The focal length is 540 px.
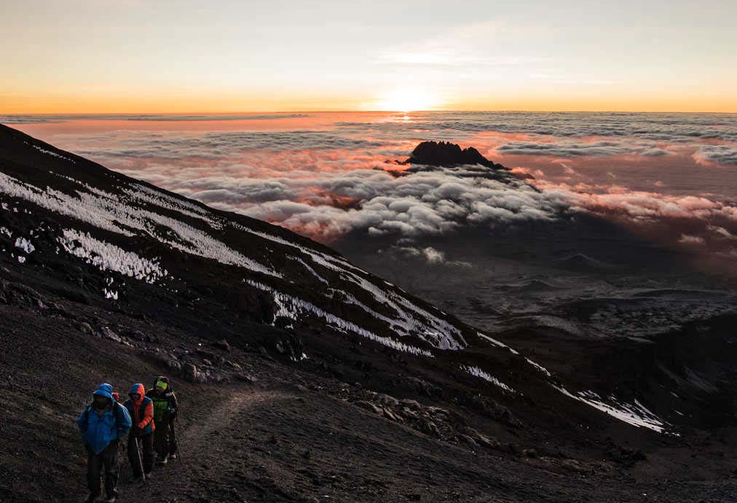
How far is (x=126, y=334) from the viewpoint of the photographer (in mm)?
24757

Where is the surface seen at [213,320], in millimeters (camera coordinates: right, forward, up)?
(-9640, 34027, -4290)

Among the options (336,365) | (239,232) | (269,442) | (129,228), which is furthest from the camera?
(239,232)

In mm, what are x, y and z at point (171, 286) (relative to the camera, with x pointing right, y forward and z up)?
(-13570, 37565, -2438)

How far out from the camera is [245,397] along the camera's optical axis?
22.5 metres

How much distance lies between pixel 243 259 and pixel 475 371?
88.4 ft

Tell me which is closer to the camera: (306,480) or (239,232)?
(306,480)

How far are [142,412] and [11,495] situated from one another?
8.56ft

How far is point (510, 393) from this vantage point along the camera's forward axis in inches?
1981

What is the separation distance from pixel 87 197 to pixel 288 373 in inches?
1564

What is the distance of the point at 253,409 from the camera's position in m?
20.9

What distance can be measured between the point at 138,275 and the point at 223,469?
2554 cm

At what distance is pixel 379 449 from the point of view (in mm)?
20674

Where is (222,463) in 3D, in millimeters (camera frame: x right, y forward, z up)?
(-3790, 14269, -5490)

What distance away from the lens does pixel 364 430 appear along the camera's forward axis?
23.1m

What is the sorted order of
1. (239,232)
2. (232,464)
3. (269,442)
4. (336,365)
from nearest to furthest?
(232,464)
(269,442)
(336,365)
(239,232)

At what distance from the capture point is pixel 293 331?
40.5 metres

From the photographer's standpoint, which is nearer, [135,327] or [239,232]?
[135,327]

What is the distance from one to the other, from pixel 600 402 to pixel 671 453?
16.1 metres

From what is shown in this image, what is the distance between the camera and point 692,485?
28.9 m

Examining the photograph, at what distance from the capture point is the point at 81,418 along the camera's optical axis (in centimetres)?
1057

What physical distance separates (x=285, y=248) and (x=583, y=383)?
46915 millimetres

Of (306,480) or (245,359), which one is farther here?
(245,359)
